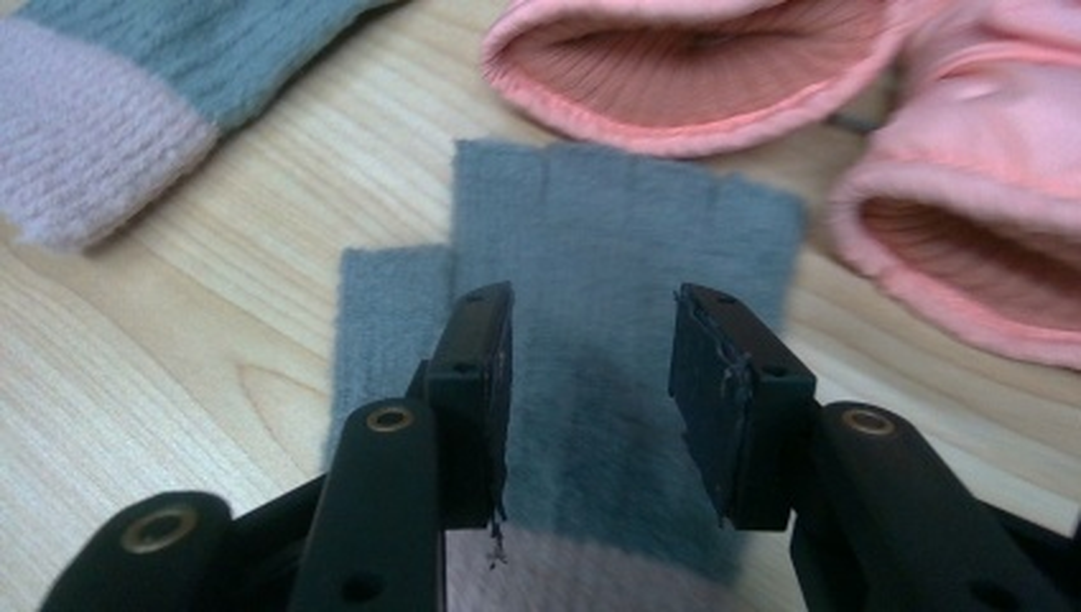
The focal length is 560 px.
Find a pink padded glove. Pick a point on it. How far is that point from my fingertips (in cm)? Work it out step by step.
Where the fingertips would meet: at (582, 348), depth: about 11.2 cm
Pink padded glove: at (659, 77), depth: about 13.9 cm
Forward = object depth - fingertip depth = 13.9 - 11.2 = 2.7 cm
Right of the fingertips: about 2.2 cm
Down from the fingertips: about -6.6 cm
Straight-line distance = sqrt(forward^2 + right^2 + down^2) = sqrt(2.7^2 + 2.2^2 + (-6.6)^2) = 7.5 cm
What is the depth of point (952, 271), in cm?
13.0
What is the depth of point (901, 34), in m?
0.127
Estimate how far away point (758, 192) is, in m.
0.143
